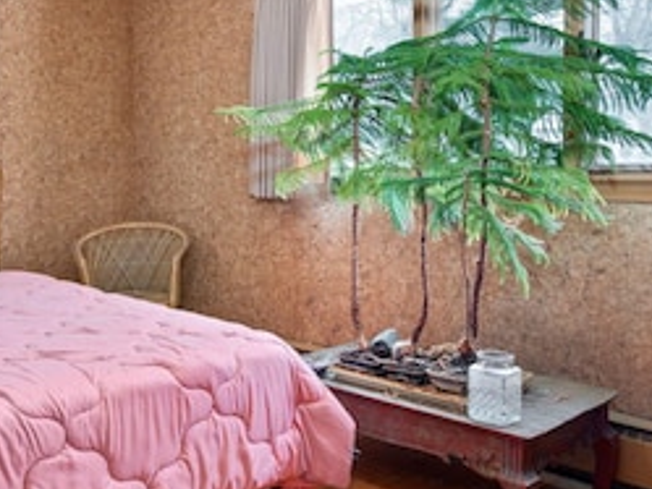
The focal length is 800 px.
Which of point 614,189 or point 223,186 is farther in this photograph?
point 223,186

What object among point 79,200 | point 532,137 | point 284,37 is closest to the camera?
point 532,137

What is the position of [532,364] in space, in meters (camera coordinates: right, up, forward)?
(0.76, -0.45, 3.44)

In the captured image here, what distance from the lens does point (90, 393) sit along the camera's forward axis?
6.89 feet

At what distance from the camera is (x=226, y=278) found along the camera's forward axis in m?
4.51

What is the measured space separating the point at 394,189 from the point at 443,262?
67 centimetres

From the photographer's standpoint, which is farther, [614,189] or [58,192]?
[58,192]

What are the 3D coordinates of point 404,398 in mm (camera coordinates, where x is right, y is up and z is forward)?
(240, -517, 2946)

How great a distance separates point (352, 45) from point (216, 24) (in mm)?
907

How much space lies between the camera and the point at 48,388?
2.04m

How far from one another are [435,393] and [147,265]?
2248mm

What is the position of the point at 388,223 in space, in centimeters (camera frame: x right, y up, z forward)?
(26, 11, 377)

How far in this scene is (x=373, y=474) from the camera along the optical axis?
10.9ft

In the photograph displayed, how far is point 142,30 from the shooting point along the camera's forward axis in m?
4.83

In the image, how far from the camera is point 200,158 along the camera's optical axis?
4587 mm

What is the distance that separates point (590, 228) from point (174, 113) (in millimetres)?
2468

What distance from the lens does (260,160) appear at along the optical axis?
13.7ft

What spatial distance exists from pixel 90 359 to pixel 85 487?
38cm

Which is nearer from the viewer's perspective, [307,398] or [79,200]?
[307,398]

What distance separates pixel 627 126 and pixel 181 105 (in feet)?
8.18

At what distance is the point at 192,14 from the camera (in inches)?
178

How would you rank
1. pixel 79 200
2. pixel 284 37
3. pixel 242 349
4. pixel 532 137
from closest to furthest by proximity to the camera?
1. pixel 242 349
2. pixel 532 137
3. pixel 284 37
4. pixel 79 200

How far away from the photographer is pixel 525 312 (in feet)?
11.3
